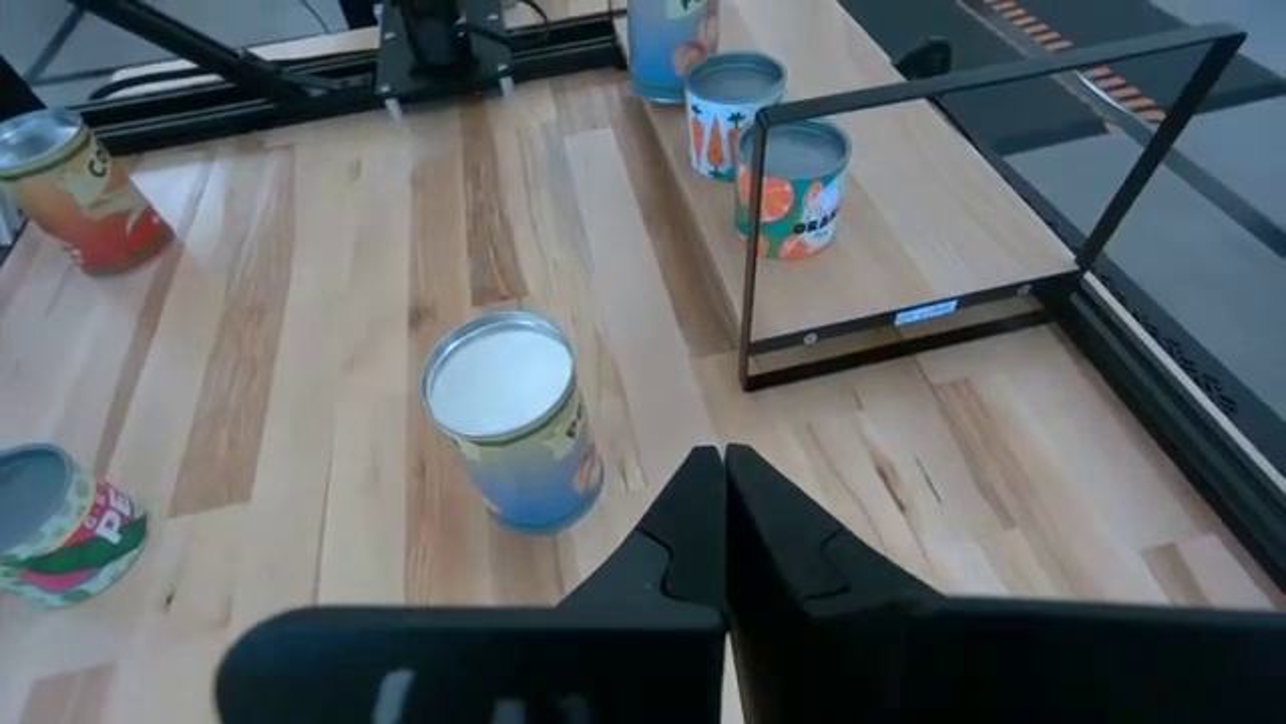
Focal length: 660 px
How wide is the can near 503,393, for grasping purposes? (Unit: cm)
about 5.6 cm
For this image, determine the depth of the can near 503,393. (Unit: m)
about 0.282 m
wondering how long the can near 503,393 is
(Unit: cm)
about 11.3 cm
